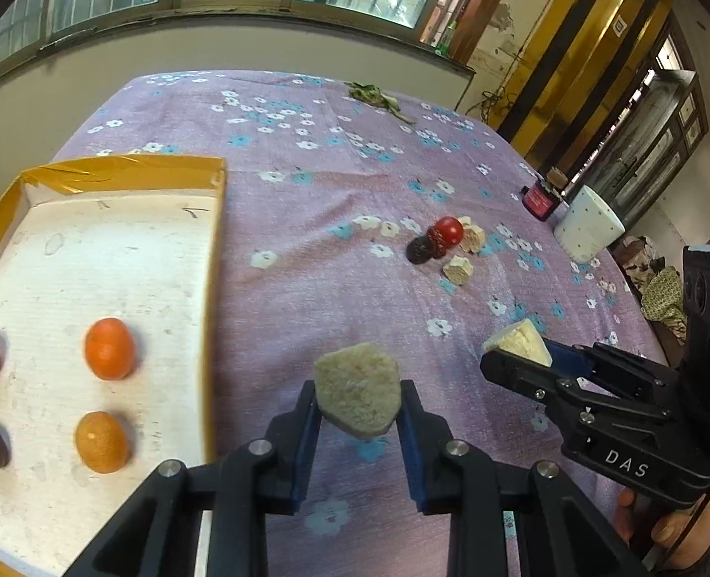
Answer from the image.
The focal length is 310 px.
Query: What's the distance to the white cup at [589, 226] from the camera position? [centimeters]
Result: Its depth is about 36.0 centimeters.
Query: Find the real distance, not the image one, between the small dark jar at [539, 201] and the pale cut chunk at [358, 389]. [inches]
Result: My estimate is 19.0 inches.
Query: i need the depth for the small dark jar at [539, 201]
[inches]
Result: It's roughly 16.8 inches from the lens.
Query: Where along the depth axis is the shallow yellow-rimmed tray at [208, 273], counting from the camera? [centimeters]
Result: Its depth is about 15.4 centimeters.
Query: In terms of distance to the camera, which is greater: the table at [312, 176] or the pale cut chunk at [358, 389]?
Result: the table
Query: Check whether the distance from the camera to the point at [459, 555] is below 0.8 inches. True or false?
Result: False
